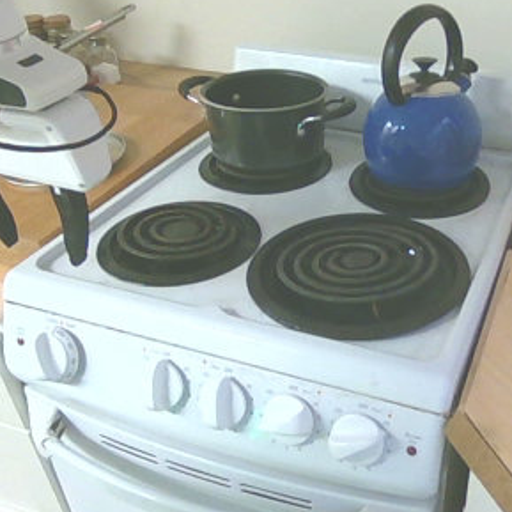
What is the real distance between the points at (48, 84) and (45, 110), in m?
0.022
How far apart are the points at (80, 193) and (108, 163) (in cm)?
5.4
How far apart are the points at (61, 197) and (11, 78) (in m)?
0.119
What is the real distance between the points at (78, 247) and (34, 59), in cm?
18.2
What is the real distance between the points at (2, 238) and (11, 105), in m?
0.189
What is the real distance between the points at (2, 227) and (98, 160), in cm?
16.9
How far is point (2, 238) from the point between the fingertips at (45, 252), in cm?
4.3
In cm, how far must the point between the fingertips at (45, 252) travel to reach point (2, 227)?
4.7
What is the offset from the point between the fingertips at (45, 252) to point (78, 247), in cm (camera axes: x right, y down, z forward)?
4.6, -0.5, -3.1
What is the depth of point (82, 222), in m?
0.649
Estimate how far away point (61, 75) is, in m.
0.552
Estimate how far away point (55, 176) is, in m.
0.592
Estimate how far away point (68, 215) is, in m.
0.625
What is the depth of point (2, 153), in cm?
60.2
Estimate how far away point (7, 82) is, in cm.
53.2
